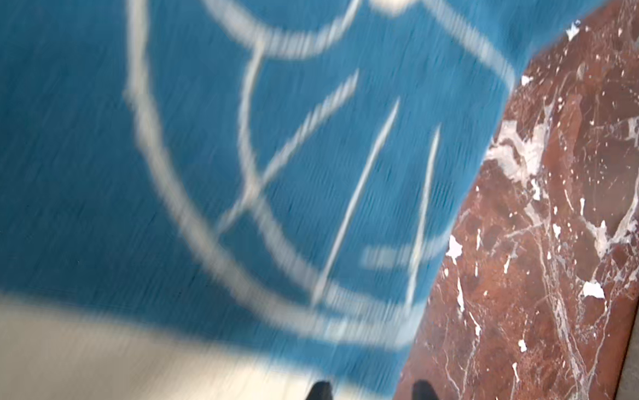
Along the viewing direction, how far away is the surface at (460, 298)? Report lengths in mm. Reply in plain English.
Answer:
The z-distance from the camera to the surface at (460, 298) is 182 millimeters.
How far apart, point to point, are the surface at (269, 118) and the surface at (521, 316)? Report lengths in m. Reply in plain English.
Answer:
The estimated distance from the surface at (521, 316) to the surface at (269, 118) is 0.182 meters.
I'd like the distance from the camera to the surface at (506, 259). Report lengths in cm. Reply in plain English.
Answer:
Relative to the camera, the surface at (506, 259) sits at a depth of 19.2 centimeters.
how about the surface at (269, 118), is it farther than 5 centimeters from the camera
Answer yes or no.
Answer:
yes
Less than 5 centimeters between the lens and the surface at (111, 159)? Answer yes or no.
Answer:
no
